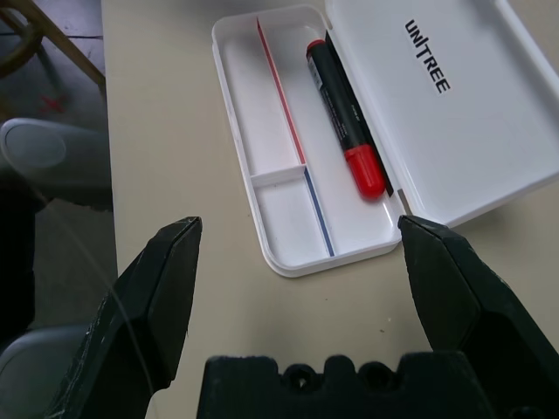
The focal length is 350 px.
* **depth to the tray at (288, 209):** 21.6 centimeters.
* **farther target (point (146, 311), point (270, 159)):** Point (270, 159).
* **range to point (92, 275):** 96.6 centimeters.
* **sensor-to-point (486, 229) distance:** 21.5 centimeters.
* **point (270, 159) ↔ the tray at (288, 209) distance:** 3.7 centimeters.
